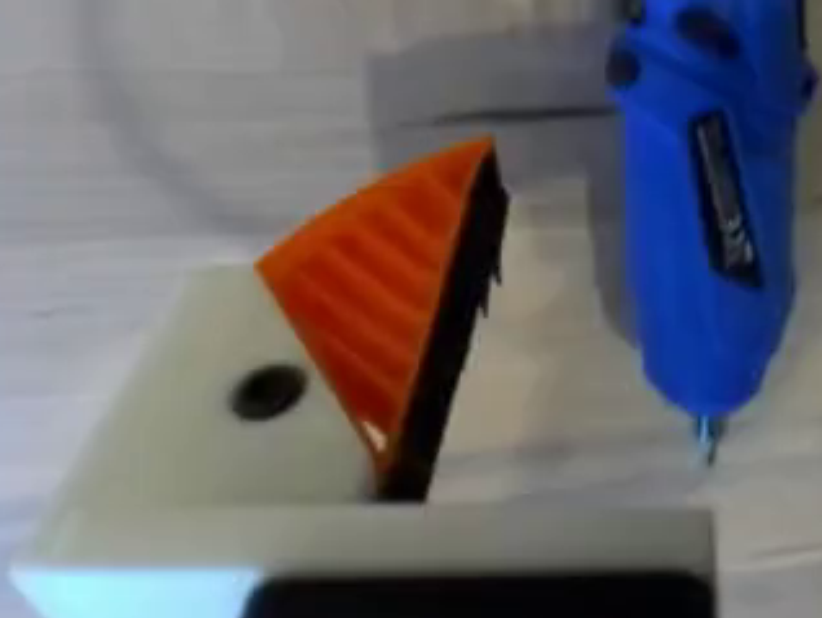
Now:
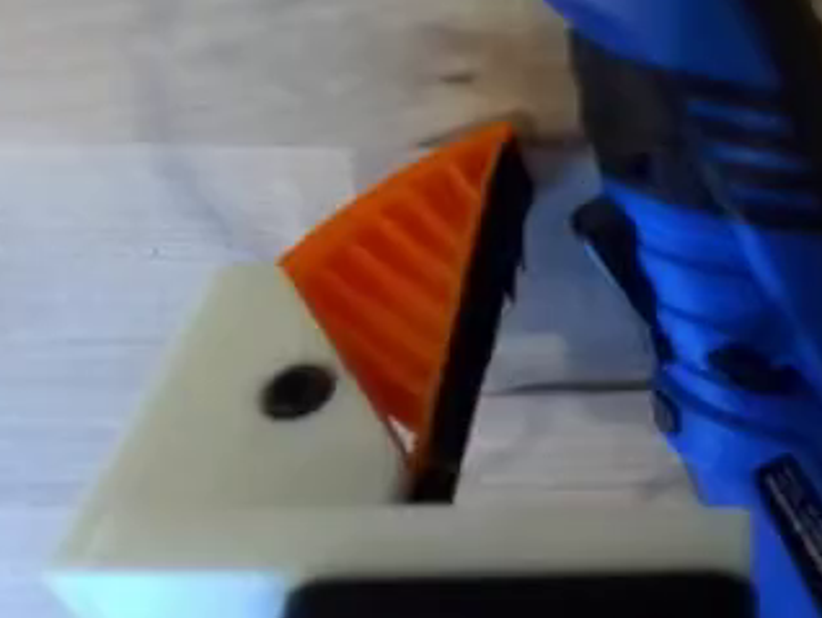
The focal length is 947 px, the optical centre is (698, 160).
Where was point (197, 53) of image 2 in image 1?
out of view
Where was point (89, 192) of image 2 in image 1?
out of view
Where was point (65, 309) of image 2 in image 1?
[35, 34]
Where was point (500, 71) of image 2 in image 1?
out of view
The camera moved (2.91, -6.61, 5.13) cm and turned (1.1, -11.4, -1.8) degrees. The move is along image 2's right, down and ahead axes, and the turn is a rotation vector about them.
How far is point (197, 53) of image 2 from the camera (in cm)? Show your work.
Same point in image 1: out of view, so can't triangulate
Depth ≈ 20.0 cm
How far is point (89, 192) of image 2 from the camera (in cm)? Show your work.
Same point in image 1: out of view, so can't triangulate
Depth ≈ 20.9 cm
